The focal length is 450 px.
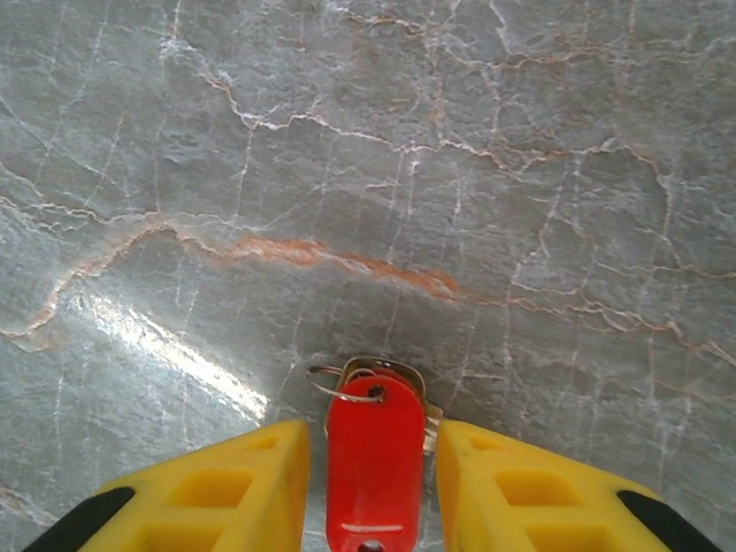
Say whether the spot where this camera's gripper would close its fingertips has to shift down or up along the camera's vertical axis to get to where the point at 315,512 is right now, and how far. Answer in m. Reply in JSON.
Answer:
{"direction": "down", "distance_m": 0.023}

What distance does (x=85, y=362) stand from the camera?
0.355 feet

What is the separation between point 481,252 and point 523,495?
0.051 metres

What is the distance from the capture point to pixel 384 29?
101 mm

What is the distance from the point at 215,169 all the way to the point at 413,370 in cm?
6.6

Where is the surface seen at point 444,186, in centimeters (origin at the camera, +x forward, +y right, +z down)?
(10.3, 1.6, -1.9)

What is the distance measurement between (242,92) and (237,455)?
0.078 m

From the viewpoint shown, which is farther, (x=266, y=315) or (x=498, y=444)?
(x=266, y=315)

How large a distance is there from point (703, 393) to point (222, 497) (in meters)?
0.105

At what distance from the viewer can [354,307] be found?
4.13 inches

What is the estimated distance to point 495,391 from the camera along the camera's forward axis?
10.4cm

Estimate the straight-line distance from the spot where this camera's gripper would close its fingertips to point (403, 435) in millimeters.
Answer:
8

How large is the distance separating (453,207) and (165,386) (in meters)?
0.081

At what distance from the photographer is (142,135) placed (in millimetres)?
105

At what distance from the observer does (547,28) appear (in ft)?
0.326

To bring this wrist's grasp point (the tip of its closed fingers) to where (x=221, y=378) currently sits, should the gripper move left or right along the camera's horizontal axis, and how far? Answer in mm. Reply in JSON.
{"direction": "left", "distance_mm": 37}

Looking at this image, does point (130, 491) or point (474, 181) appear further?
point (474, 181)

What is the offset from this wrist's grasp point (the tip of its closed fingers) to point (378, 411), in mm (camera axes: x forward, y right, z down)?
(5, 1, -5)

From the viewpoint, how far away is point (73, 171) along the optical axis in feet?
0.348

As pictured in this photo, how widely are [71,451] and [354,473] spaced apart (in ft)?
0.233

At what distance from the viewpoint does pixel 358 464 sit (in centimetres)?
9.9

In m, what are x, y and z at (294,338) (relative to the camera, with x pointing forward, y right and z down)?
(0.106, -0.018, 0.016)

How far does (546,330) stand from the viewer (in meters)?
0.103

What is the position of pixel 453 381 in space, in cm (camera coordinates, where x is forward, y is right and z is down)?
(10.5, 1.9, 2.5)
